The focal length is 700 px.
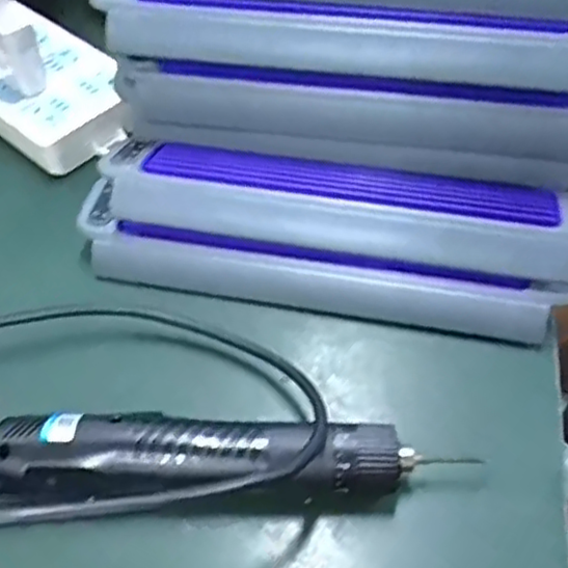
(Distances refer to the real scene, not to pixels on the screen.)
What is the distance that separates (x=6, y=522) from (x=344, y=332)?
204 millimetres

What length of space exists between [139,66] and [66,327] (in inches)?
6.43

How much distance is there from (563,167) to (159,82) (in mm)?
249

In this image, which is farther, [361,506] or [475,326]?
[475,326]

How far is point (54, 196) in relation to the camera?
1.655 ft

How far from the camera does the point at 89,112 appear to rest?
1.622ft

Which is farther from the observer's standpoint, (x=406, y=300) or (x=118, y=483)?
(x=406, y=300)

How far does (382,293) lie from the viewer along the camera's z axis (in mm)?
410

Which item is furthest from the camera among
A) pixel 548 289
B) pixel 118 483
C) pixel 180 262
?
pixel 180 262

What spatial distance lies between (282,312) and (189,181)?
9.7cm

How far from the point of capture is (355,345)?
41.1 cm

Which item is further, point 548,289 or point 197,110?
point 197,110

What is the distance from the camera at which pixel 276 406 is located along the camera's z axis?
1.286ft

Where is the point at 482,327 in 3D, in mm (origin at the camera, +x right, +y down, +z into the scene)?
(115, 25, 406)

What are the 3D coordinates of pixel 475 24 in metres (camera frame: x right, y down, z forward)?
(0.104, -0.141, 0.376)

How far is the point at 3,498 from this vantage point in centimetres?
34.9

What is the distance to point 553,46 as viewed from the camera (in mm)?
362

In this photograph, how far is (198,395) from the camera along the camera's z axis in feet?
1.34

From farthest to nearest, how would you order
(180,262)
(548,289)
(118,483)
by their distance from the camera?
1. (180,262)
2. (548,289)
3. (118,483)

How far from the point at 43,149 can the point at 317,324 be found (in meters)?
0.23

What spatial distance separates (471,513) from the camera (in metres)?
0.35

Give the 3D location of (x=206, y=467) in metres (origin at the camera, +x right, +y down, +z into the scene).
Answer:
(-0.037, 0.088, 0.338)

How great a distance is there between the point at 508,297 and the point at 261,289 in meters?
0.14
